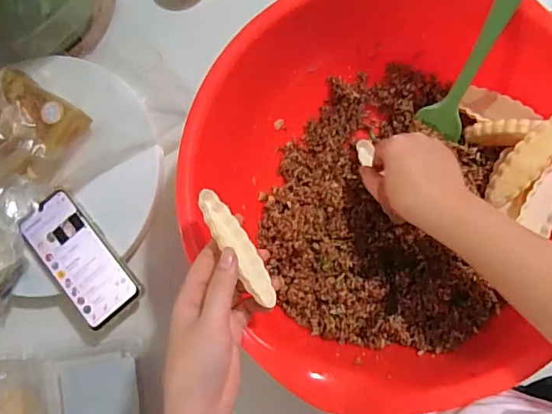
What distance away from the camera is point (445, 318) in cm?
46.1

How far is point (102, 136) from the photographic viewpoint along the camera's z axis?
23.32 inches

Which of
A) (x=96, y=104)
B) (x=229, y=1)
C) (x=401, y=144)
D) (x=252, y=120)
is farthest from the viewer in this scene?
(x=229, y=1)

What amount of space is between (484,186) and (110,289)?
440mm

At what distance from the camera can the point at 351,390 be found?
16.76 inches

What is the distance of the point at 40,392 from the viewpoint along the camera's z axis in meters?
0.609

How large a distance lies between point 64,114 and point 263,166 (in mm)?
243

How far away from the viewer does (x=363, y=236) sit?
51.6 centimetres

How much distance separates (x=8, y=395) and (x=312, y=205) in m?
0.428

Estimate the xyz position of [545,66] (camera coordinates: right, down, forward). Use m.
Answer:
(0.261, -0.136, 0.434)

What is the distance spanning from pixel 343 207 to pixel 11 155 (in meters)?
0.373

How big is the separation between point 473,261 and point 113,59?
0.520 metres

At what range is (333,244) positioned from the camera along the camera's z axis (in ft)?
1.650

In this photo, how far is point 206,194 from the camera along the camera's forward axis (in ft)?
1.265

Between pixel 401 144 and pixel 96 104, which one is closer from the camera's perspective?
pixel 401 144

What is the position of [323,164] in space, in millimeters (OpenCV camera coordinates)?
(56, -49, 539)

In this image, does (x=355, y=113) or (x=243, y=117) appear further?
(x=355, y=113)

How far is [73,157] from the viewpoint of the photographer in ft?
1.943

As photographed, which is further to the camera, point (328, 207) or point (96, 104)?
point (96, 104)

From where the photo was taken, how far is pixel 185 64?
0.641m

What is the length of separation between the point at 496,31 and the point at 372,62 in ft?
0.518

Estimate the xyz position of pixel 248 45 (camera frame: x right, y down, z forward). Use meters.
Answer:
(-0.027, -0.157, 0.450)

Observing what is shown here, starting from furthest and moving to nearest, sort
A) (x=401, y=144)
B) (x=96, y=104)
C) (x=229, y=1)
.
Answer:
(x=229, y=1), (x=96, y=104), (x=401, y=144)
